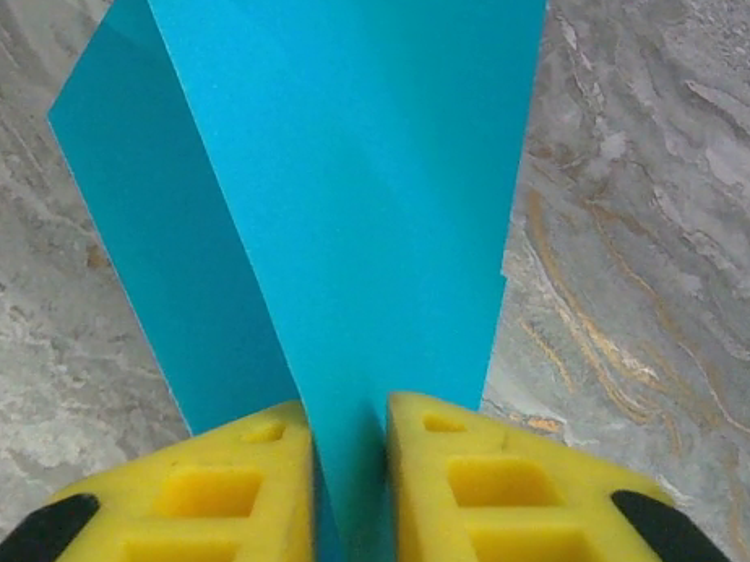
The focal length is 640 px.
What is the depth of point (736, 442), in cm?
13.1
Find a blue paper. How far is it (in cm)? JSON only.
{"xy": [291, 112], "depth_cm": 9.0}
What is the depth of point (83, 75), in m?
0.128
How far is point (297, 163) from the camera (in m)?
0.089
